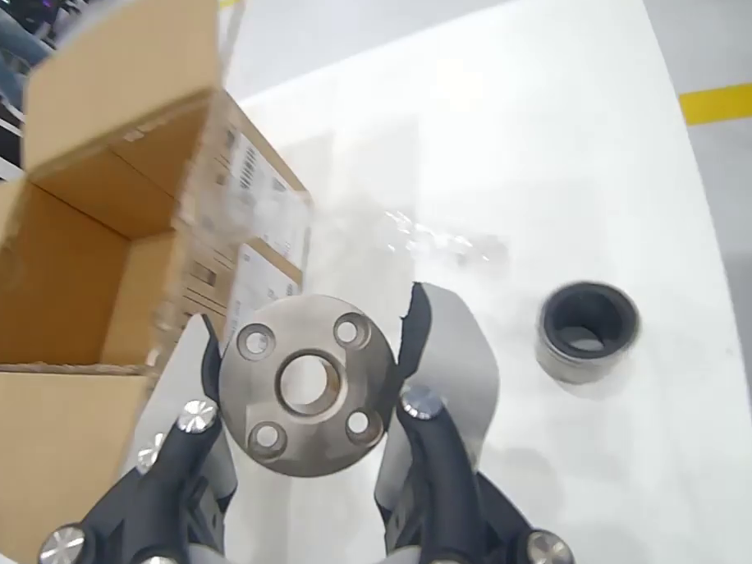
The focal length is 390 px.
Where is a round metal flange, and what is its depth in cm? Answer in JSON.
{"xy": [308, 378], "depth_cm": 37.9}
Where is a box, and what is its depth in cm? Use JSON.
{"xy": [151, 209], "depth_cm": 48.3}
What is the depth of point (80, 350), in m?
0.494
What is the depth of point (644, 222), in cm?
27.9
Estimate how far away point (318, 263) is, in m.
0.416
